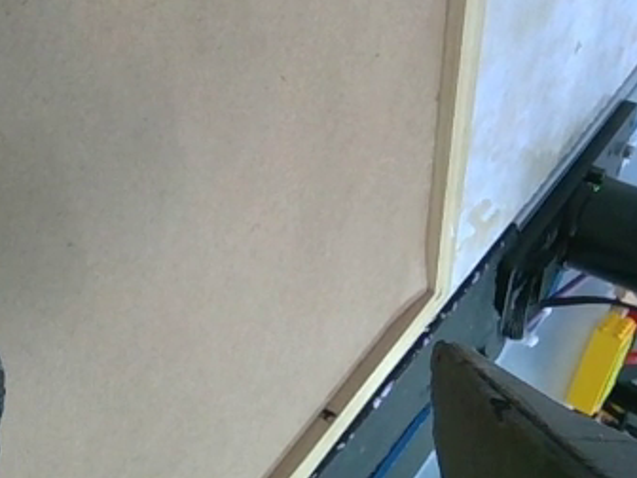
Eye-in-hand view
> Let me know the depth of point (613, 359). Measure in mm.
917 mm.
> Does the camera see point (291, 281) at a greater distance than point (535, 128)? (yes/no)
No.
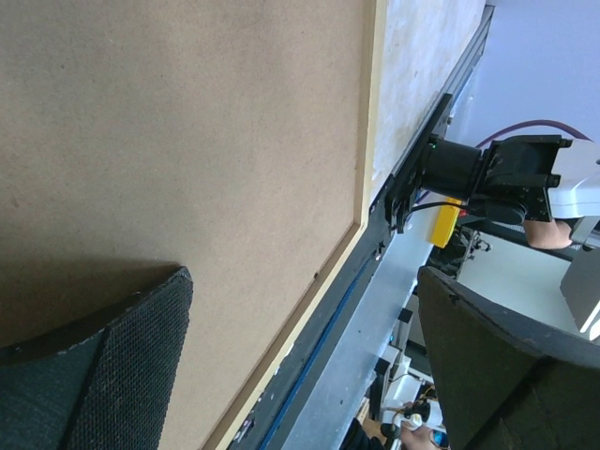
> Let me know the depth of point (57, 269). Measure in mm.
115 mm.
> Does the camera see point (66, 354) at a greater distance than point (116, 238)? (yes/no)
No.
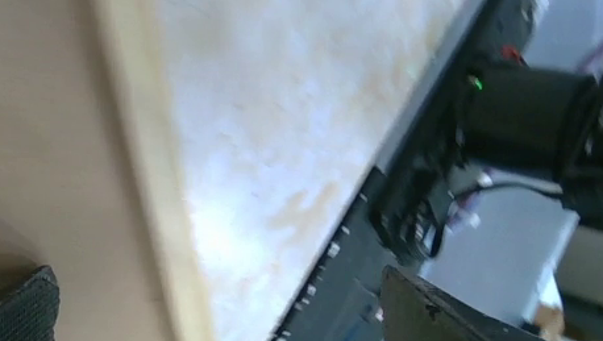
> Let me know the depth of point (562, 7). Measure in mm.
498 mm.
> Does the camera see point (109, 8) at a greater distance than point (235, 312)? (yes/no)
No.
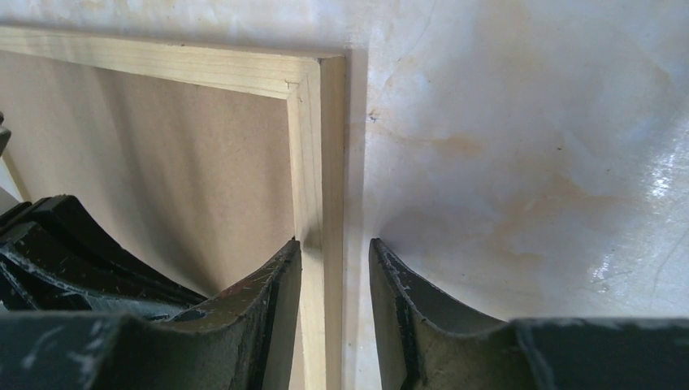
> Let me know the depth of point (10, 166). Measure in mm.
394 mm.
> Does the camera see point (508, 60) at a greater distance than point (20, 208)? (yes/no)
No.
